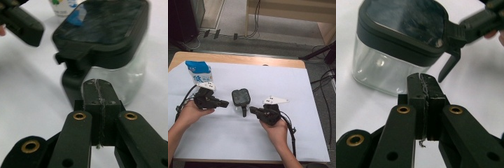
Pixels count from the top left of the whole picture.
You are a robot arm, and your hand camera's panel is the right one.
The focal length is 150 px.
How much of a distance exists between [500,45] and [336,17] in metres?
0.33

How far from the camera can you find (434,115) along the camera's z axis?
78 millimetres

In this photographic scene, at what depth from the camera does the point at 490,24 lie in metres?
0.17

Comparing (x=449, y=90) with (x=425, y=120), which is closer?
(x=425, y=120)

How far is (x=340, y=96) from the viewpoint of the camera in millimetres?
151

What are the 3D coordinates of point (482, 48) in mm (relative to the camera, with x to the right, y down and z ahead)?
(126, -72, 321)

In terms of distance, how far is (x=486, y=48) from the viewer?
12.90 inches

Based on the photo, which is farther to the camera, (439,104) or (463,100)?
(463,100)

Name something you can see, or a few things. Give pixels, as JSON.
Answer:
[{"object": "jar", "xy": [385, 68]}]

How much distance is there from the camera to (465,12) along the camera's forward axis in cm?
37.0

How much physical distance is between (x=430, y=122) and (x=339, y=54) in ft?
0.49

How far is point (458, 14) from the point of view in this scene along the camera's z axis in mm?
350

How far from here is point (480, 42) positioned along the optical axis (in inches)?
12.96

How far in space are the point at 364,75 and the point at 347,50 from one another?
0.04m

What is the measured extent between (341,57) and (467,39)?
0.14 meters

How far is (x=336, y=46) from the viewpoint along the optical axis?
17.7cm

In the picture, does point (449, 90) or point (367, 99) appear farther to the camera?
point (449, 90)

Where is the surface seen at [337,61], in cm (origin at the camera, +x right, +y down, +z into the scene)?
(-9.6, -2.7, 16.9)
